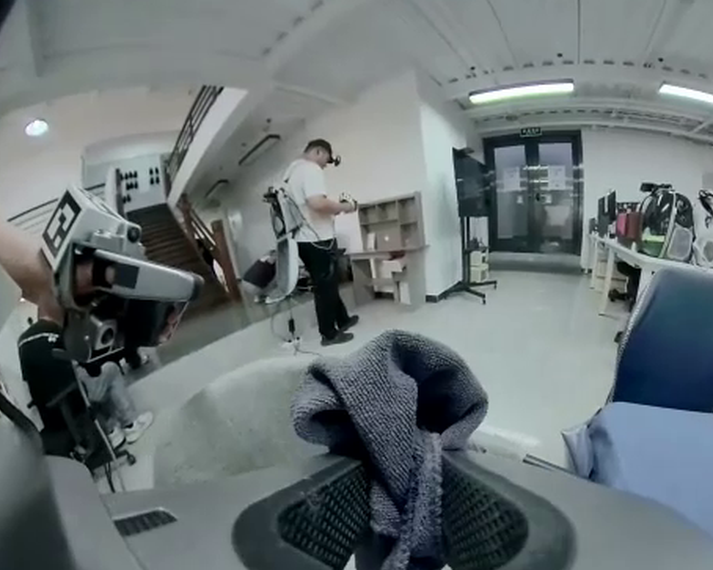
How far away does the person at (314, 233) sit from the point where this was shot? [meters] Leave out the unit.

2.00

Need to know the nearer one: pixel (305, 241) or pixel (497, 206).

pixel (305, 241)

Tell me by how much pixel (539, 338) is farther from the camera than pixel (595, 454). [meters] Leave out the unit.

1.38

